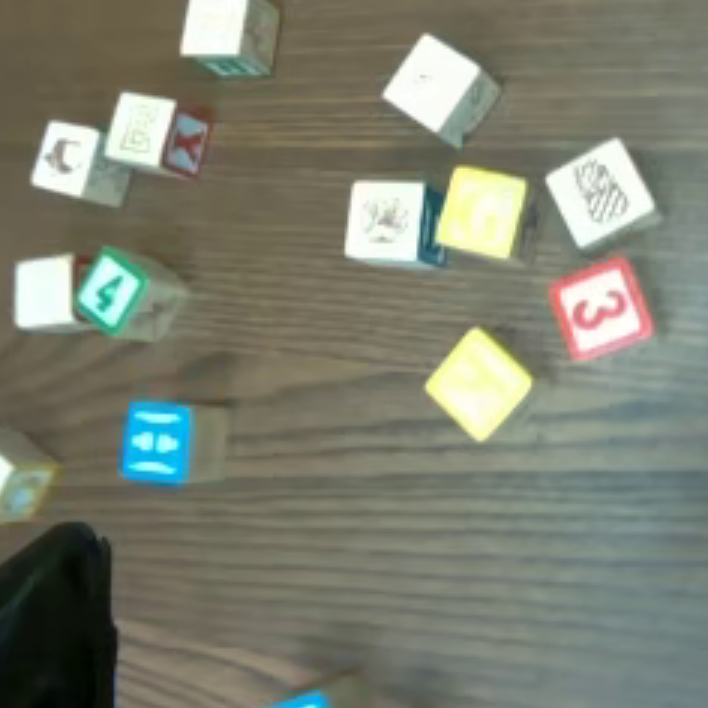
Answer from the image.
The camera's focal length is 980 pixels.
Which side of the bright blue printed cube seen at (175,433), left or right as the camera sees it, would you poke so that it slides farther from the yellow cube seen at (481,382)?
right
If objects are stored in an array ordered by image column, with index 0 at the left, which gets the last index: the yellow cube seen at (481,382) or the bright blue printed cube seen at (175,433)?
the yellow cube
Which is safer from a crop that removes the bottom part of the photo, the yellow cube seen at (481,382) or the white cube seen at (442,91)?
the white cube
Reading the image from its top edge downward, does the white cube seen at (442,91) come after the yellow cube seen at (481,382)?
no
